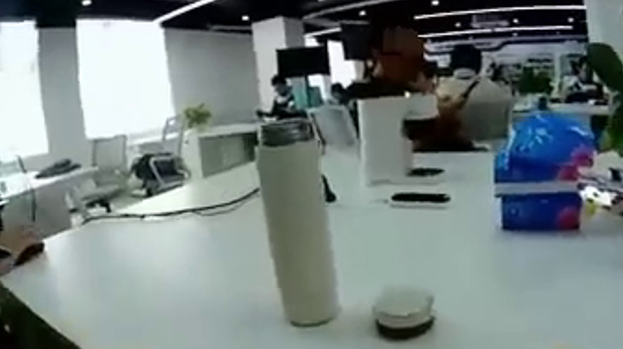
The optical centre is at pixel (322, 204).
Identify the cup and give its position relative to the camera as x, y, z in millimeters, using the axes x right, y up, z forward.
(-43, -36, 376)
